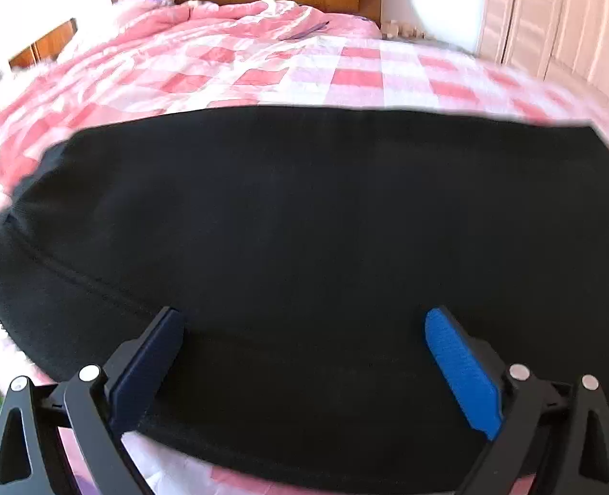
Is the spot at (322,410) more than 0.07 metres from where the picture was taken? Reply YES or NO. YES
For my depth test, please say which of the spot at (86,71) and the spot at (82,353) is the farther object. spot at (86,71)
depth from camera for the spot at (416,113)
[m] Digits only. 0.186
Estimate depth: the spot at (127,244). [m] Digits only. 0.132
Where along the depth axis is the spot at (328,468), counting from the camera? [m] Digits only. 0.082
